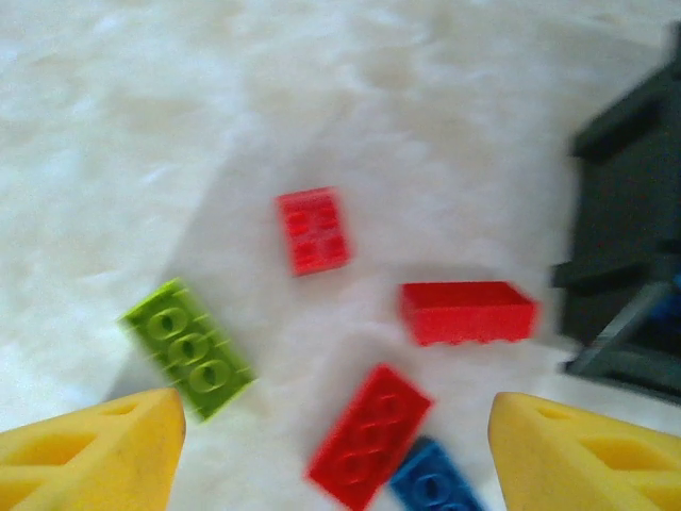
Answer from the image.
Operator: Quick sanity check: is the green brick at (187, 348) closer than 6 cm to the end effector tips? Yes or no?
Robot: No.
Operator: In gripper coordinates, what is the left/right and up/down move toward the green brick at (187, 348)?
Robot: Left: 7.1 cm, then down: 5.4 cm.
